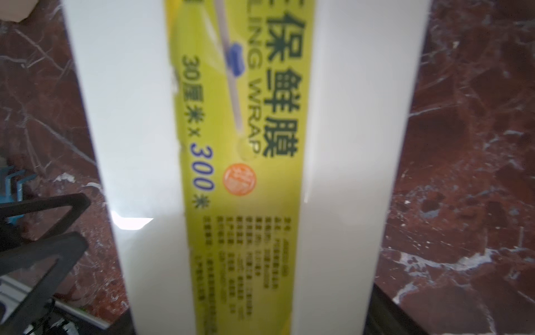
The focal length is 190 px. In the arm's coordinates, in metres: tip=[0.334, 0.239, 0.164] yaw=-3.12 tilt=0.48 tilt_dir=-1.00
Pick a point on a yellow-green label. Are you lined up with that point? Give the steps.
Yellow-green label: at (257, 282)
Where the gripper would land: (294, 202)
Gap right in the image: about 0.008 m, after correcting for the viewing angle (in raw pixels, the point is left of the landing spot)
Gap up in the image: about 0.022 m, after correcting for the viewing angle (in raw pixels, the point is below the landing spot)
Image right, in the arm's axes = (cos(yaw), sin(yaw)) = (cos(-3.12), sin(-3.12)) = (-1.000, -0.022)
Image up, in the arm's axes = (-sin(yaw), cos(yaw)) = (0.022, -1.000)
Move = gap right * image right + gap up * image up = 0.008 * (-1.000, -0.022) + 0.022 * (0.022, -1.000) = (-0.008, -0.022) m
New position = tip + move = (0.334, 0.239) + (-0.008, -0.022) = (0.326, 0.217) m
Length of the move = sqrt((-0.008)^2 + (-0.022)^2) = 0.023 m
Lined up (within 0.02 m)? 0.023 >= 0.02, so no
